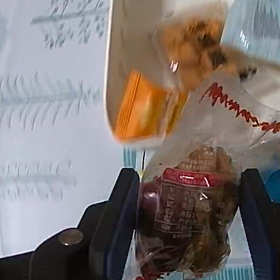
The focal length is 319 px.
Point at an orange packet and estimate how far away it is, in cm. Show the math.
Pixel: (146, 110)
Edges: (133, 143), (158, 85)
Span in pixels = √((158 - 133)² + (143 - 85)²) = 63 px
Actual span ≈ 4.8 cm
Distance from the camera = focal length · actual span / span in pixels = 319 · 4.8 / 63 = 24.3 cm
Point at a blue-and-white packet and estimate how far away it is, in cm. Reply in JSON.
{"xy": [269, 27], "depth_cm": 31.9}
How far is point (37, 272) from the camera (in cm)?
6.1
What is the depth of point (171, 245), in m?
0.103
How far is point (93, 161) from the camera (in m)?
0.303
